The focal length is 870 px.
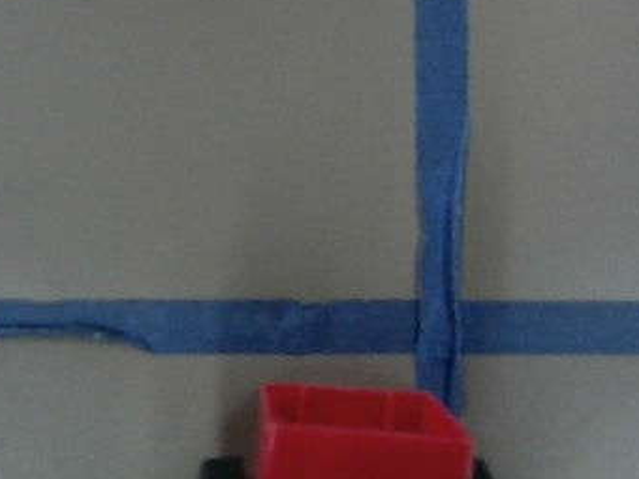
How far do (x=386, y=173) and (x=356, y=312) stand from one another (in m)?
0.026

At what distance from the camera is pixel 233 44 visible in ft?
0.519

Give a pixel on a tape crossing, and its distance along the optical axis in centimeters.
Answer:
(442, 320), 16.5 centimeters

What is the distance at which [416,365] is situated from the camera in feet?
0.538

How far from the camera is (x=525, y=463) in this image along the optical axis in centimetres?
16.7

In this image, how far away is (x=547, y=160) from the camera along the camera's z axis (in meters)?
0.166

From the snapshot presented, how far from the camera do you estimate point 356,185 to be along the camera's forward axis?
162 millimetres

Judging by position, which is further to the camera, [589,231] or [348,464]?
[589,231]

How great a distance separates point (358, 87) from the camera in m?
0.161

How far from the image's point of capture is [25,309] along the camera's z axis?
0.155m

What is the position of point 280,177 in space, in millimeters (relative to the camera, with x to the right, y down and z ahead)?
(-7, -11, 160)

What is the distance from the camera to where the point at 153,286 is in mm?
158

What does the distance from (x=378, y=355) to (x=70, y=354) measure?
0.056 metres

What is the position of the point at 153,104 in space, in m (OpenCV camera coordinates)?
(-0.030, -0.025, 0.157)

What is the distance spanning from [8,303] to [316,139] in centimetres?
6.3

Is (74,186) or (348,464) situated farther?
(74,186)

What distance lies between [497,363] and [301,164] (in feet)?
0.171
